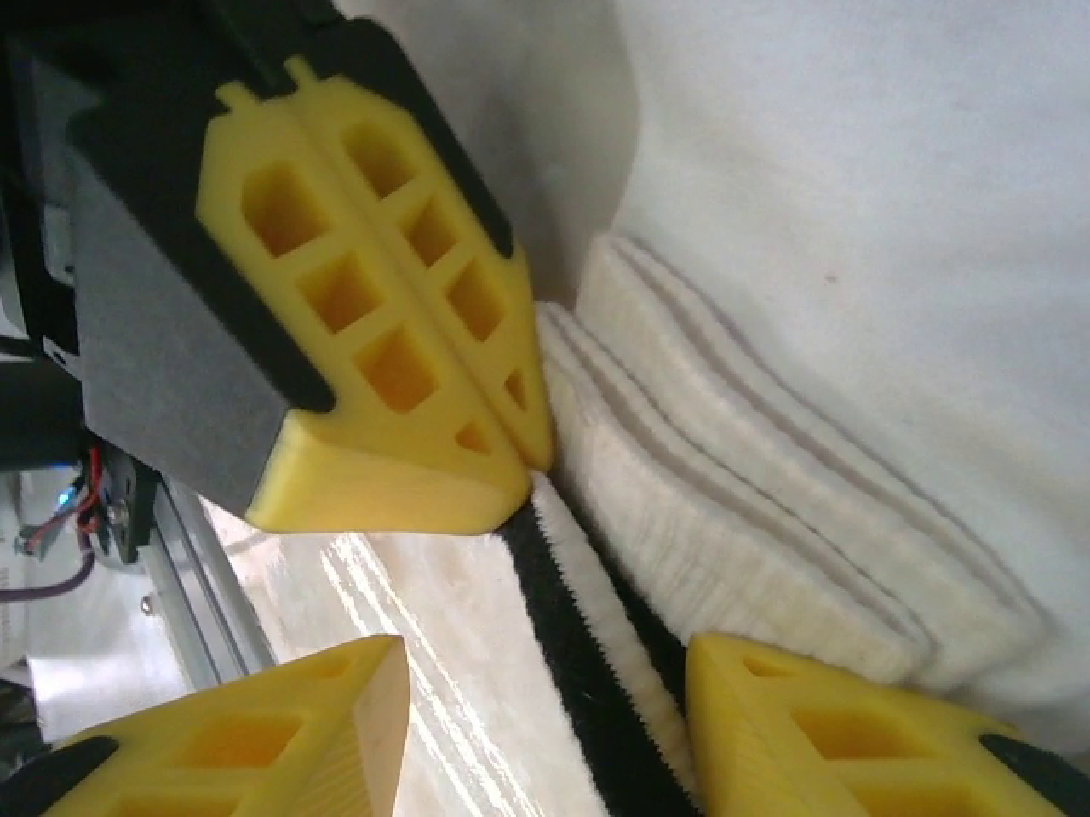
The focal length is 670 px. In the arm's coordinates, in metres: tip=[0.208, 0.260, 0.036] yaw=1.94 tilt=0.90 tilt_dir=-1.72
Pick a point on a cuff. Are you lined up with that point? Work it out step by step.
Cuff: at (571, 654)
Going straight down, the gripper lands at: (563, 663)
Error right in the image ≈ 0.002 m
Error up in the image ≈ 0.002 m
Image right, in the arm's axes = (cos(yaw), sin(yaw)) = (cos(1.94), sin(1.94)) = (-0.361, 0.933)
Image up, in the arm's axes = (-sin(yaw), cos(yaw)) = (-0.933, -0.361)
Move = error right × image right + error up × image up = 0.002 × (-0.361, 0.933) + 0.002 × (-0.933, -0.361) = (-0.003, 0.001) m
Target = tip + move = (0.208, 0.260) + (-0.003, 0.001) = (0.205, 0.261) m
Length of the move = √((-0.003)² + 0.001²) = 0.003 m
Lined up (within 0.02 m)? 0.003 < 0.02, so yes
